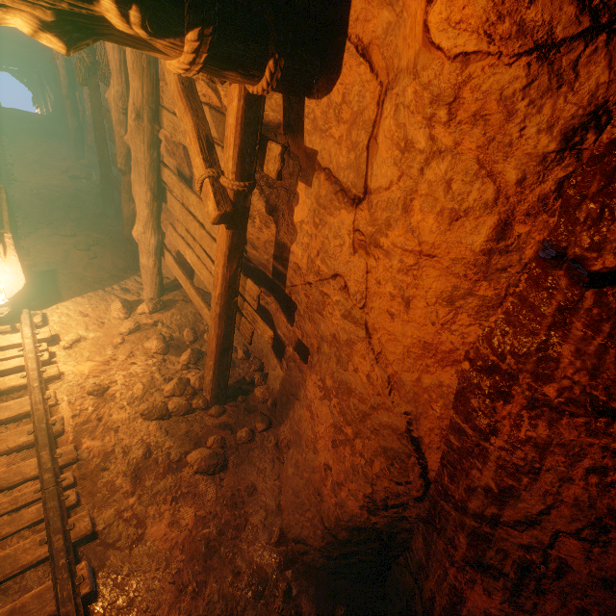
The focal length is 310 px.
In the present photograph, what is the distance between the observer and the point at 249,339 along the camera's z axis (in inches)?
134

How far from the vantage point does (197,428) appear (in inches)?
149

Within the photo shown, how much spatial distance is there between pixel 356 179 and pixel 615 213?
138 cm

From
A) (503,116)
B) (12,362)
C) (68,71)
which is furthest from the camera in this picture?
(68,71)

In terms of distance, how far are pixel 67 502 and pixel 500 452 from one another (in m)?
3.70

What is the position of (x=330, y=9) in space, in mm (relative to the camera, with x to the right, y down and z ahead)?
(136, -1802, 1857)

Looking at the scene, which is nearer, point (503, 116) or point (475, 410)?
point (503, 116)

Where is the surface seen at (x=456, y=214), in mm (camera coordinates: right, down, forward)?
(781, -493, 1618)

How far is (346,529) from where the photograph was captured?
271cm

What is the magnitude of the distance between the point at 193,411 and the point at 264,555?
1.76 meters

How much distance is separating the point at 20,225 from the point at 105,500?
6.13 metres

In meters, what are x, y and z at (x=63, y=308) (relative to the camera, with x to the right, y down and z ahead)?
(-3.91, 0.01, 4.91)

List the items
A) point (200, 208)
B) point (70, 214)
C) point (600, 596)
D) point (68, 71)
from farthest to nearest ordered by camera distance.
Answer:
point (68, 71)
point (70, 214)
point (200, 208)
point (600, 596)

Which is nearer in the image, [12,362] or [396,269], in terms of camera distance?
[396,269]

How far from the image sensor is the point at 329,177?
7.97 ft

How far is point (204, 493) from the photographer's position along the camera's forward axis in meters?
3.39

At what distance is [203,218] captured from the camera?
3637 mm

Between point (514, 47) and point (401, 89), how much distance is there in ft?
2.05

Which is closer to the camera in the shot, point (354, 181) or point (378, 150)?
point (378, 150)

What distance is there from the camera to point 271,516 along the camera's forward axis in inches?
127

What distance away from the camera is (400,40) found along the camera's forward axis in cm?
162

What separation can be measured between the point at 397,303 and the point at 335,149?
125cm

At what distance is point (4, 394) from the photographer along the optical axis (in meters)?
3.65
